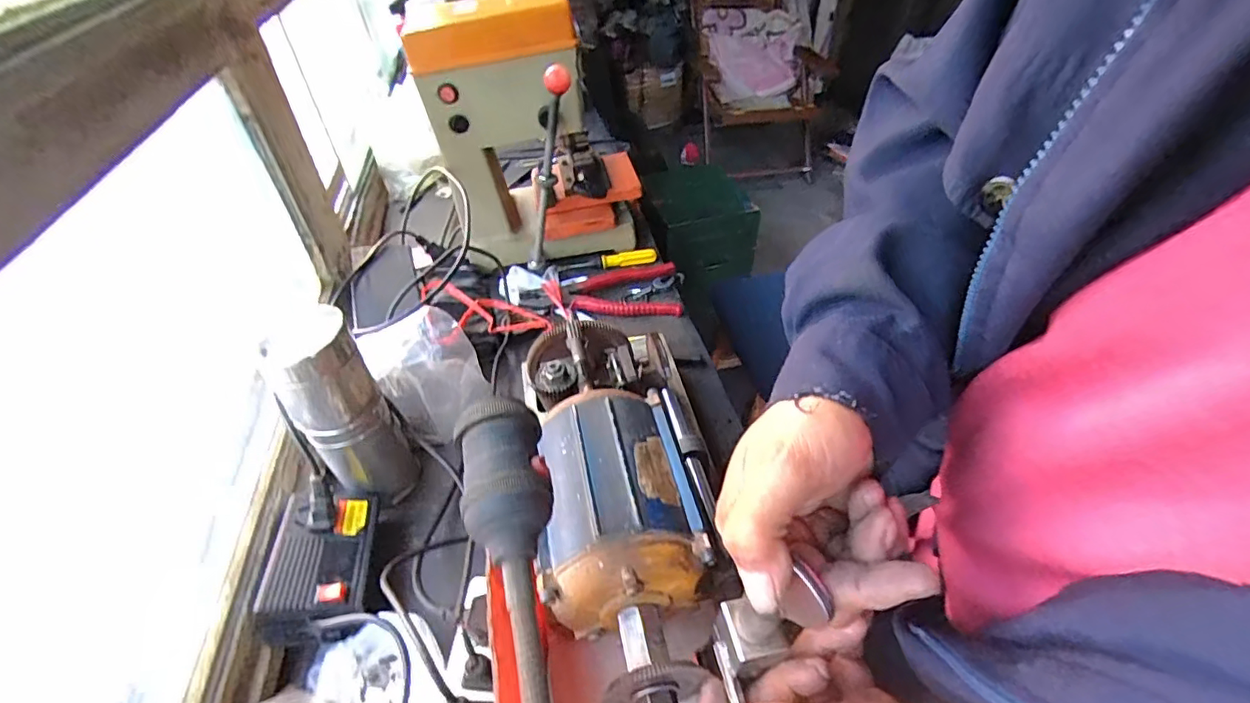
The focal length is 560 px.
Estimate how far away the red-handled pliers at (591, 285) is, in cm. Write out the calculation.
Edges: (524, 305), (677, 301)
True size across the line of sight: about 18.8 cm
Size in the image = sqrt((677 - 524)^2 + (305 - 301)^2) = 153 px
Depth = focal length * true size / size in the image = 560 * 18.8 / 153 = 68.8 cm
